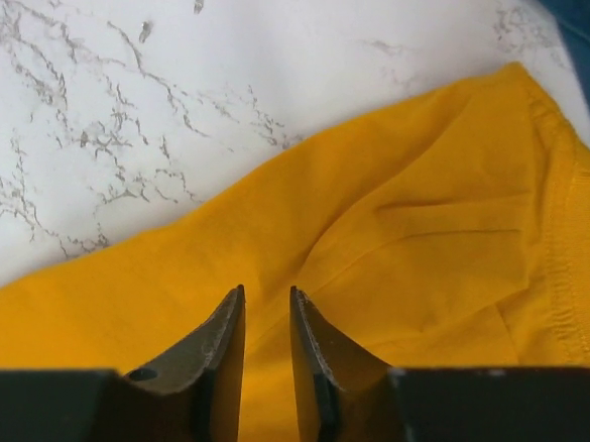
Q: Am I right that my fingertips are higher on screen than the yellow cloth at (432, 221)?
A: No.
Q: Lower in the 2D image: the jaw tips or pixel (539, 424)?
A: In the 2D image, pixel (539, 424) appears lower than the jaw tips.
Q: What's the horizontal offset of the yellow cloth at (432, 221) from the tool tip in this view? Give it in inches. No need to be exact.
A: Around 3 inches right.
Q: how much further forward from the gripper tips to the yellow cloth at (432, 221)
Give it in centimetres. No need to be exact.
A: Around 3 centimetres to go.
